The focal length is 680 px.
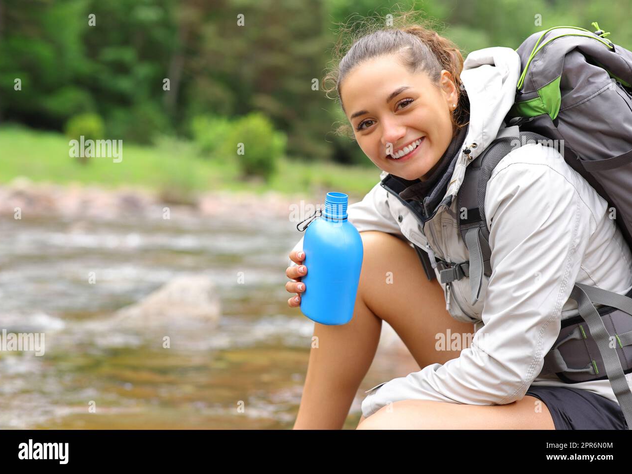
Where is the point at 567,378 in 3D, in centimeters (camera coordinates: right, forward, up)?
(61, 165, -34)

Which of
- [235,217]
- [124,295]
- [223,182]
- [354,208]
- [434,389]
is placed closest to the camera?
[434,389]

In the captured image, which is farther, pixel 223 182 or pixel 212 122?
pixel 212 122

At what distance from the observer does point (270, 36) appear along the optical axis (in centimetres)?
2177

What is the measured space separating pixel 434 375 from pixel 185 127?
68.7 feet

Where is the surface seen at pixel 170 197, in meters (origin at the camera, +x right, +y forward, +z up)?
(-2.48, 11.66, 0.67)

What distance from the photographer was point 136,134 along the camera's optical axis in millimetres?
20045

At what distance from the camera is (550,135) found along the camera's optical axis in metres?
1.62

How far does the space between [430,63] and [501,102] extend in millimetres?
226

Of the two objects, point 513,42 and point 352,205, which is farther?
point 513,42

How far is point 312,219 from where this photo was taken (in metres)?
1.91

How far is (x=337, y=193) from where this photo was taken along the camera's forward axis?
1801 mm

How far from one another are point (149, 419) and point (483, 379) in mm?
1700

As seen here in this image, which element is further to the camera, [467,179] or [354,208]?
[354,208]

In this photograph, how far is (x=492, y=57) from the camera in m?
1.78

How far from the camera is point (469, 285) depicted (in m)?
1.75

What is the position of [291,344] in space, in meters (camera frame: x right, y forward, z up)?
(-0.15, 4.17, -0.66)

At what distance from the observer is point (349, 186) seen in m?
16.5

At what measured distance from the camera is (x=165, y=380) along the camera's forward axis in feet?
11.1

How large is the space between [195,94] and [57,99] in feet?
14.0

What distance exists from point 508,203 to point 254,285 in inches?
189

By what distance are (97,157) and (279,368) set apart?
39.6 ft

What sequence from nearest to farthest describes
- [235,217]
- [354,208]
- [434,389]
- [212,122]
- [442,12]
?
[434,389], [354,208], [235,217], [212,122], [442,12]
